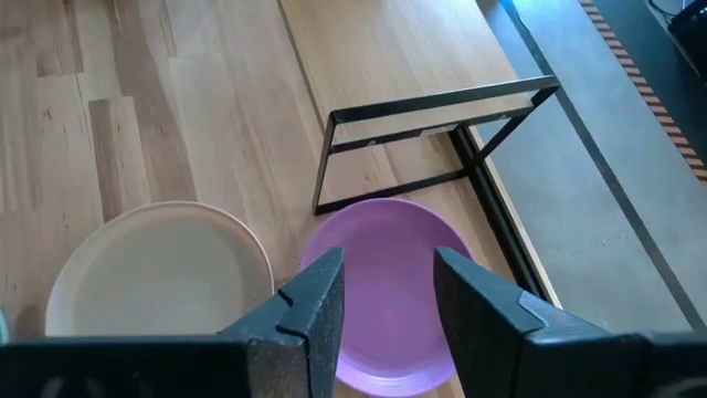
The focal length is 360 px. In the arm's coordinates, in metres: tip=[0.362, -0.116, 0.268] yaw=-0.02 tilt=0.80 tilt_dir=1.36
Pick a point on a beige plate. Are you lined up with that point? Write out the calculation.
Beige plate: pixel (168, 272)
Spot straight below the gripper: (317, 329)
Gap right in the picture: about -0.148 m
Gap up in the picture: about 0.048 m
Picture right, in the arm's axes = (cos(yaw), sin(yaw)) = (cos(-0.02), sin(-0.02)) = (1.000, -0.020)
Picture up, in the arm's axes = (-sin(yaw), cos(yaw)) = (0.020, 1.000)
Move = gap right * picture right + gap up * picture up = -0.148 * (1.000, -0.020) + 0.048 * (0.020, 1.000) = (-0.147, 0.051) m
New position = tip + move = (0.362, -0.116) + (-0.147, 0.051) = (0.215, -0.065) m
Length of the move = sqrt((-0.147)^2 + 0.051^2) = 0.156 m
Lined up (within 0.02 m)? 0.156 >= 0.02, so no
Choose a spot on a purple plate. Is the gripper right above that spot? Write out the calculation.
Purple plate: pixel (396, 364)
Spot straight below the gripper: (317, 329)
Gap right in the picture: about 0.079 m
Gap up in the picture: about -0.031 m
Picture right, in the arm's axes = (cos(yaw), sin(yaw)) = (cos(-0.02), sin(-0.02)) = (1.000, -0.020)
Picture up, in the arm's axes = (-sin(yaw), cos(yaw)) = (0.020, 1.000)
Move = gap right * picture right + gap up * picture up = 0.079 * (1.000, -0.020) + (-0.031) * (0.020, 1.000) = (0.078, -0.033) m
New position = tip + move = (0.362, -0.116) + (0.078, -0.033) = (0.440, -0.149) m
Length of the move = sqrt(0.078^2 + (-0.033)^2) = 0.085 m
Lined up (within 0.02 m)? 0.085 >= 0.02, so no
